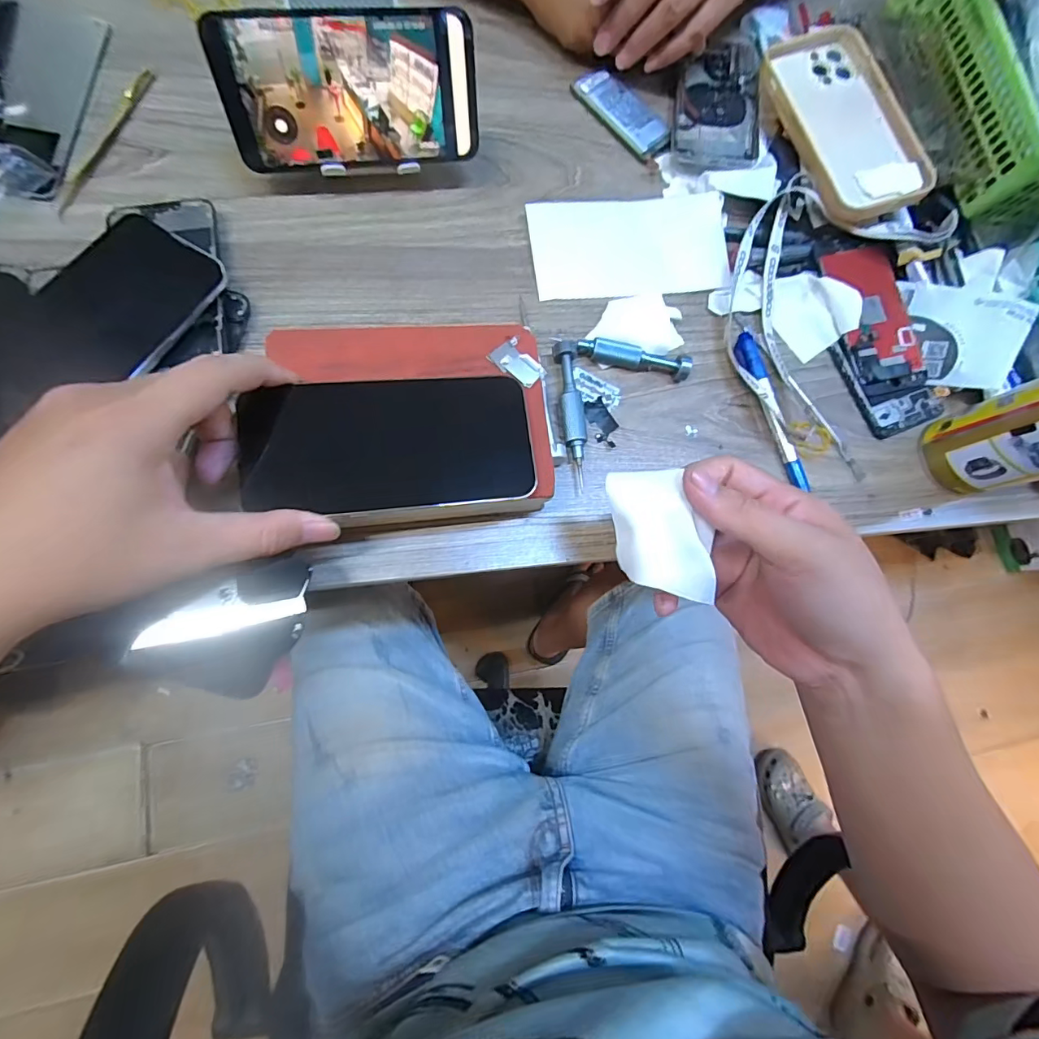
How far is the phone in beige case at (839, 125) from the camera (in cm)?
38.5
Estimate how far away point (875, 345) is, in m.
0.380
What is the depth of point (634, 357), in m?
0.340
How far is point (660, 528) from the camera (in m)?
0.245
